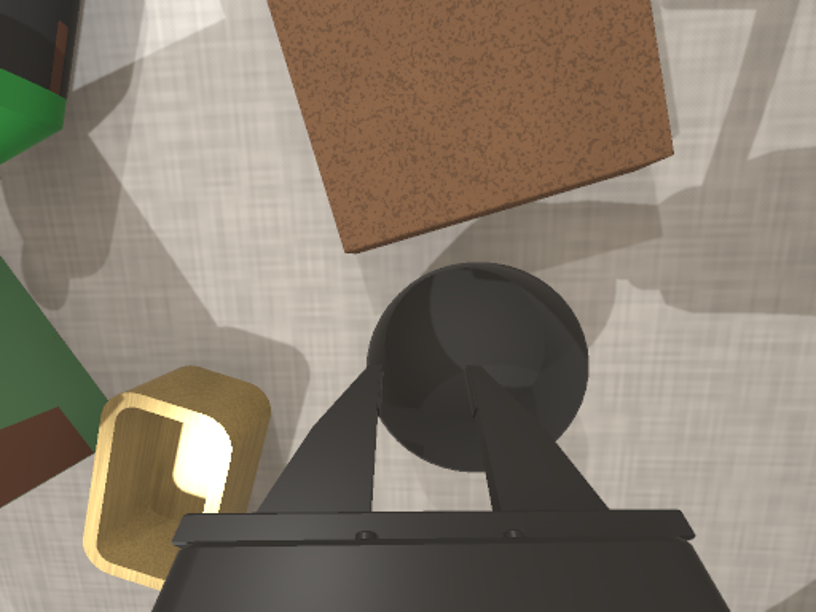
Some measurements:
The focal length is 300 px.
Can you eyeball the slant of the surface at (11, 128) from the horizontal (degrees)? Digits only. 88
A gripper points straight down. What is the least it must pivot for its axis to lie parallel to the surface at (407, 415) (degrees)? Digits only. 5
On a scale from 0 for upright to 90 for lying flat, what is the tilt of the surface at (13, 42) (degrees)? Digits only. 8
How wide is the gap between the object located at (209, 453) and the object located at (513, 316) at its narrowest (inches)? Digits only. 3.3
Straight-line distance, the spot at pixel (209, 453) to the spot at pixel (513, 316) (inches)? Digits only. 8.5
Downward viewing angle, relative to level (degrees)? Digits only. 81
